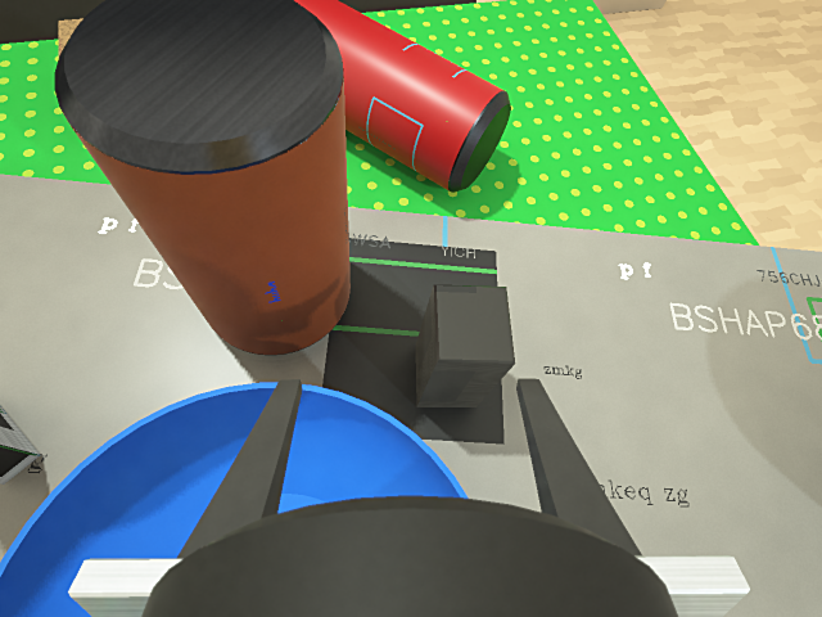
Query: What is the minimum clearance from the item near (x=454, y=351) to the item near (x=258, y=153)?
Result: roughly 35 millimetres
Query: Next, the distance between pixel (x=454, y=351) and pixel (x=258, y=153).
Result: roughly 83 millimetres
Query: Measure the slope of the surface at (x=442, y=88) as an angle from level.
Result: roughly 15 deg
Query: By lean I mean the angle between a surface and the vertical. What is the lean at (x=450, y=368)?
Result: roughly 1 deg
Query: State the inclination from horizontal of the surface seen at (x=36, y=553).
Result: roughly 75 deg
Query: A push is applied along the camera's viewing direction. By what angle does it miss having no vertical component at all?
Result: roughly 64 deg
